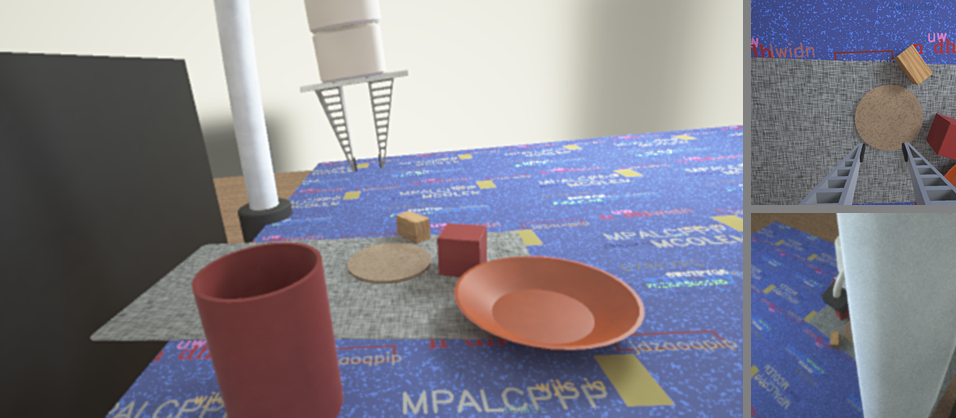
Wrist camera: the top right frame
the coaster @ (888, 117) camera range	21.3 cm
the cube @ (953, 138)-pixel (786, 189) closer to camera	The cube @ (953, 138)
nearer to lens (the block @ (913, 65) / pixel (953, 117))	The block @ (913, 65)
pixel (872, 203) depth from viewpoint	25.0 cm
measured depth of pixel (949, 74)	19.2 cm
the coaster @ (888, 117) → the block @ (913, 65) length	8.2 cm
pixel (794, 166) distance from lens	25.3 cm
